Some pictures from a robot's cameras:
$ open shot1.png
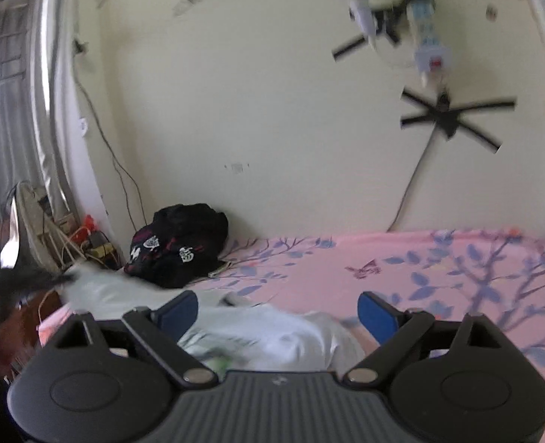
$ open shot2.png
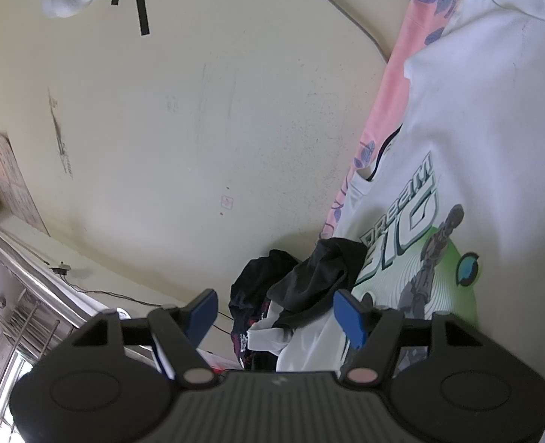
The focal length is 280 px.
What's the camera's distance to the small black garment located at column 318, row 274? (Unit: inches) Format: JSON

{"result_in": 10.1}

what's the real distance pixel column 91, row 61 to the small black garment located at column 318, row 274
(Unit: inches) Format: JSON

{"result_in": 21.9}

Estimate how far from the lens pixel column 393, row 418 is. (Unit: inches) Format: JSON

{"result_in": 1.6}

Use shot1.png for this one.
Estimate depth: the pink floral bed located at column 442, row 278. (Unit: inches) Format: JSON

{"result_in": 14.9}

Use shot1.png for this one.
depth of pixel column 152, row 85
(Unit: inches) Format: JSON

{"result_in": 31.5}

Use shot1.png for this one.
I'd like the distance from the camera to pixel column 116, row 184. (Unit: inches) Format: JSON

{"result_in": 37.1}

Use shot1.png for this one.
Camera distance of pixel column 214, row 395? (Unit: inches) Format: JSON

{"result_in": 1.9}

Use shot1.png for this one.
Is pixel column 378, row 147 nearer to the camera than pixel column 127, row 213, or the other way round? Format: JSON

{"result": "pixel column 378, row 147"}

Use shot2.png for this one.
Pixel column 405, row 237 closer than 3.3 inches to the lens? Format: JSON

{"result": false}

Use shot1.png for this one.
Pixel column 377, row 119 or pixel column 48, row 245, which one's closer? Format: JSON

{"result": "pixel column 377, row 119"}

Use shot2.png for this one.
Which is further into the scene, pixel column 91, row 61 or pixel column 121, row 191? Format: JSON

{"result": "pixel column 121, row 191"}

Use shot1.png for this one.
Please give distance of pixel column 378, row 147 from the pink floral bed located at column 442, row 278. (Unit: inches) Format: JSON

{"result_in": 11.2}

